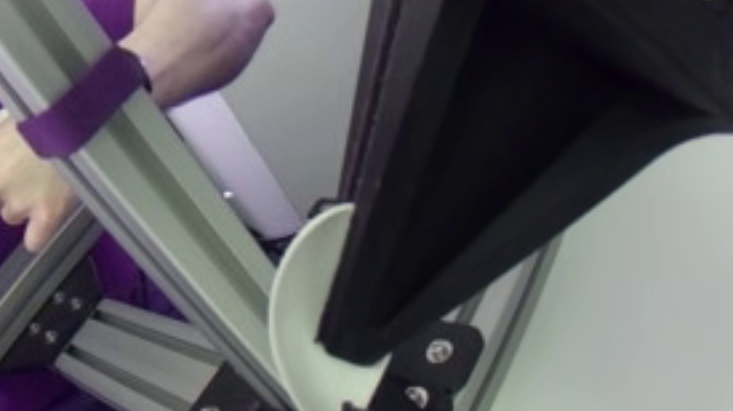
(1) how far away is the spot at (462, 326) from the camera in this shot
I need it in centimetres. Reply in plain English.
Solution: From where the picture was taken, the spot at (462, 326) is about 31.6 centimeters away.
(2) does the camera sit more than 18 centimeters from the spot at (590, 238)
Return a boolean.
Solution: True
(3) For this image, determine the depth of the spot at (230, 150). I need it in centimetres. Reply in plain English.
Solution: The picture puts the spot at (230, 150) at a depth of 155.1 centimeters.
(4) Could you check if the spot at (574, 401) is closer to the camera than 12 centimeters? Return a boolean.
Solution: False
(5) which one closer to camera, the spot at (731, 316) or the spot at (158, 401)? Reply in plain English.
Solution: Out of the spot at (731, 316) and the spot at (158, 401), closest to the camera is the spot at (731, 316).
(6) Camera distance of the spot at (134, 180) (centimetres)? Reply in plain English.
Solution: The spot at (134, 180) appears at a camera distance of 17.1 centimeters.
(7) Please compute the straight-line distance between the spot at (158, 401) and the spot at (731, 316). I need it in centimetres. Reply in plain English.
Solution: Between the spot at (158, 401) and the spot at (731, 316), the distance is 36.3 centimeters.
